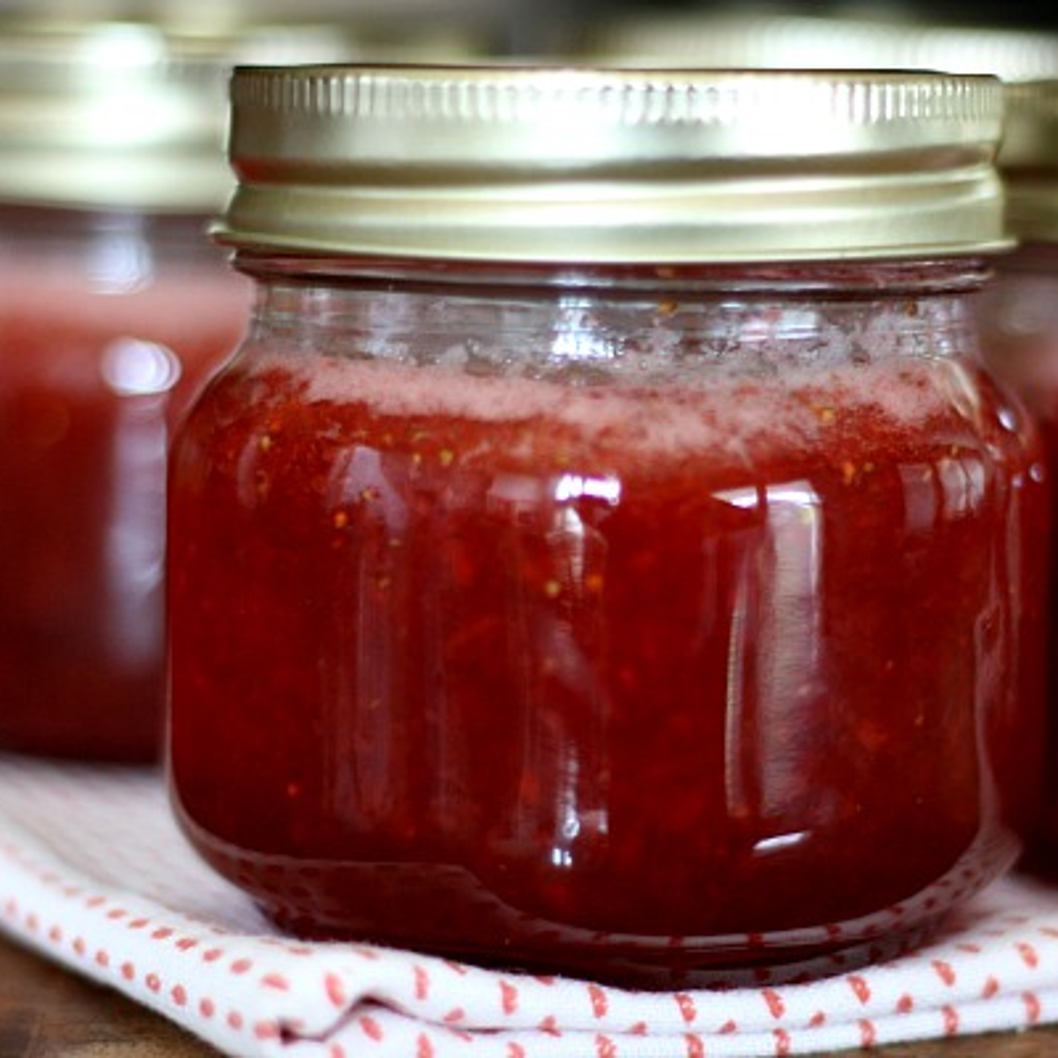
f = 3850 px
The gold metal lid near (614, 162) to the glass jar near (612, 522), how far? I'd say 0.033 m.
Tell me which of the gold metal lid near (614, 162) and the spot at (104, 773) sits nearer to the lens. The nearer one is the gold metal lid near (614, 162).
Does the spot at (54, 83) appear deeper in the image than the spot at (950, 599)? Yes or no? Yes
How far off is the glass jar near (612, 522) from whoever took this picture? It's about 0.347 m away.
